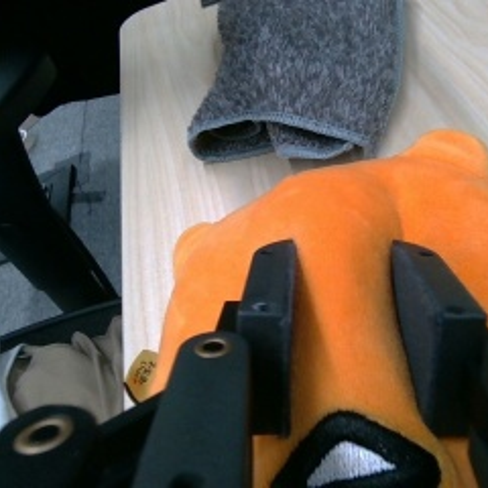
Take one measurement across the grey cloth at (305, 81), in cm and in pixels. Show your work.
True size ≈ 10.0 cm
Opposite edges: (214, 81), (399, 81)
Size in the image = 399 - 214 = 185 px
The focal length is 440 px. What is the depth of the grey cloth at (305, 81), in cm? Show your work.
Distance = focal length × true size / size in the image = 440 × 10.0 / 185 = 23.8 cm
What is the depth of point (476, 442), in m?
0.070
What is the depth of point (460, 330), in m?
0.072
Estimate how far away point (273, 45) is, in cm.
23.2
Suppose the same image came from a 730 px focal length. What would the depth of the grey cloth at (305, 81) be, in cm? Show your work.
Distance = focal length × true size / size in the image = 730 × 10.0 / 185 = 39.5 cm
